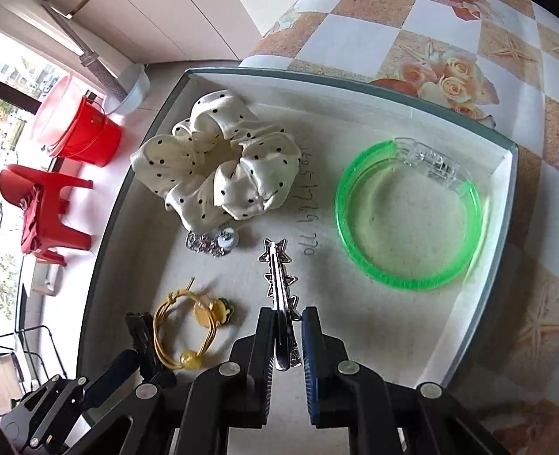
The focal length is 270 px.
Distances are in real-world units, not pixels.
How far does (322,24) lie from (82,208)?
151.3 cm

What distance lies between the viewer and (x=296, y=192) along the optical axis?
5.89 inches

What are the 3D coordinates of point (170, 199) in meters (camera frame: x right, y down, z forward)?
(-0.061, -0.017, 0.143)

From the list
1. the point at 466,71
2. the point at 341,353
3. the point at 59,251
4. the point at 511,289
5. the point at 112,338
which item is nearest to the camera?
the point at 341,353

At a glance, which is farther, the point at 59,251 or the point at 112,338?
the point at 59,251

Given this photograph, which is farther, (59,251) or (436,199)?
(59,251)

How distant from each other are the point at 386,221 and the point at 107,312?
20.0 centimetres

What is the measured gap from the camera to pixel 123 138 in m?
1.187

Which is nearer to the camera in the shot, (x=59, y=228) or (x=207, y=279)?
(x=207, y=279)

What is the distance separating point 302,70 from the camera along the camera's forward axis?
17.4cm

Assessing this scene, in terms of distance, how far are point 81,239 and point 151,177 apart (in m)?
1.287

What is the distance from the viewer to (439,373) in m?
0.091

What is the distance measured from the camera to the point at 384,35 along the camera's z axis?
6.27 inches

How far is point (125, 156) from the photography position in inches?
44.91

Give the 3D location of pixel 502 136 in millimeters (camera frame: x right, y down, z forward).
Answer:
(104, -45, 90)

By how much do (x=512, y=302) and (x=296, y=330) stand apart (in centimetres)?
11.9

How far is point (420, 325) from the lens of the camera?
0.116 meters

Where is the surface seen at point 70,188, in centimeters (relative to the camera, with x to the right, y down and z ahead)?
(-128.5, -26.7, 130.2)

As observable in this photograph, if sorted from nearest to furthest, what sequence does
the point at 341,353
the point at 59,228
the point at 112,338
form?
the point at 341,353 → the point at 112,338 → the point at 59,228

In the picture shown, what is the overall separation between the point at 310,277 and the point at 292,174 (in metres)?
0.053

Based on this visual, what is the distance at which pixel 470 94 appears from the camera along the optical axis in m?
0.130

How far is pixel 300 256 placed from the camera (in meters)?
0.141

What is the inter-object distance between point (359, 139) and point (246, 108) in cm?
6.5
